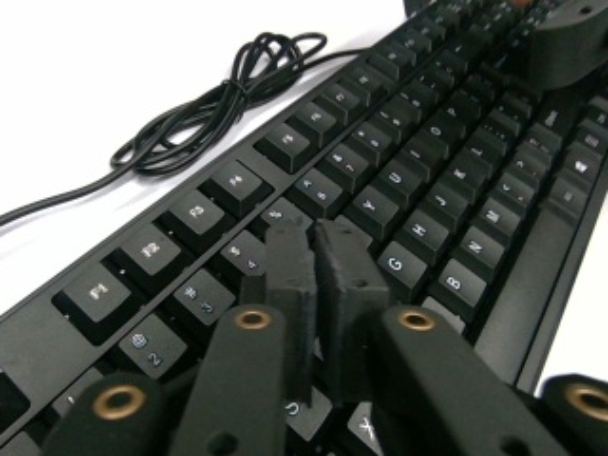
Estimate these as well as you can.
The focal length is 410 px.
**Question:** Is pixel [90, 405] nearer the camera than pixel [261, 208] is? Reply YES or NO.
**Answer:** YES

**Question:** Which is at less depth: pixel [42, 95] or pixel [500, 46]?
**Answer:** pixel [42, 95]

**Question:** Say which is nearer to the lens: pixel [196, 228] or pixel [107, 394].
**Answer:** pixel [107, 394]

**Question:** Work out how far pixel [90, 405] is from pixel [521, 303]. (Unit: cm)
**Answer:** 13.7 cm

**Question:** Where along the depth axis is pixel [521, 303], counting from the camera, in cm?
**Answer:** 14.5 cm

